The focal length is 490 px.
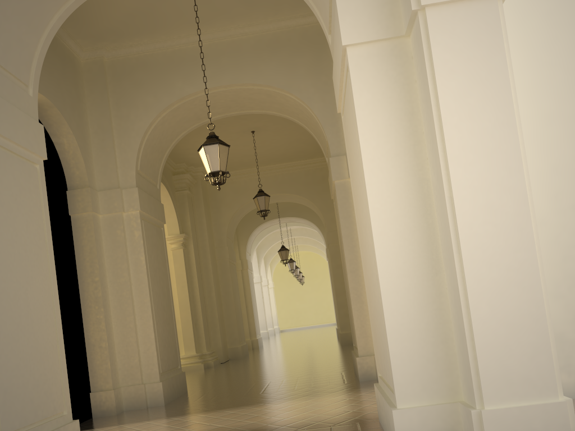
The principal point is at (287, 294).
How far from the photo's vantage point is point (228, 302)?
17.4m

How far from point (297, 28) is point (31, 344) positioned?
23.3 feet

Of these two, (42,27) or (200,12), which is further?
(200,12)

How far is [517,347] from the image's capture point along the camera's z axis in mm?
3712

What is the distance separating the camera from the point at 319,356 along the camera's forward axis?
1418 cm

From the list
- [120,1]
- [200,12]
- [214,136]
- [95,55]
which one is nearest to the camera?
[214,136]

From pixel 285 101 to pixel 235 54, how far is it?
1229 mm

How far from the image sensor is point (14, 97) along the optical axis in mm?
5498

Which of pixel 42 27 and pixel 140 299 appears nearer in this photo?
pixel 42 27

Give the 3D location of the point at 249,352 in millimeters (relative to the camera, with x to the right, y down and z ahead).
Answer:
(-1551, 2373, 19829)

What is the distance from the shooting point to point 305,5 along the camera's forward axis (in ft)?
27.9

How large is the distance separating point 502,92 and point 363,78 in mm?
1152

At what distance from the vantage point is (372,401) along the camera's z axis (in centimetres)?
671

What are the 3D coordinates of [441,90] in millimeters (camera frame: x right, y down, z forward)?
(1191, -1578, 3815)

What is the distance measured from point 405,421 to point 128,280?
20.6ft

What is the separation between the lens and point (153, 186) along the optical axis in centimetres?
997

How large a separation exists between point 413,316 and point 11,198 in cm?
428

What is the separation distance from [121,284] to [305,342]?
1378 cm

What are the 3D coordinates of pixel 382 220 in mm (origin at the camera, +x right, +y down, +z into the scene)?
(815, -626, 4212)

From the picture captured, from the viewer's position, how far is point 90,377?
28.1 feet

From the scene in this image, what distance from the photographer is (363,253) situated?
17.4 feet

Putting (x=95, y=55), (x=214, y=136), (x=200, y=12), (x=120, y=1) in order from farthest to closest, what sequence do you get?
(x=95, y=55)
(x=200, y=12)
(x=120, y=1)
(x=214, y=136)

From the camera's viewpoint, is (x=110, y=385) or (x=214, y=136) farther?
(x=110, y=385)
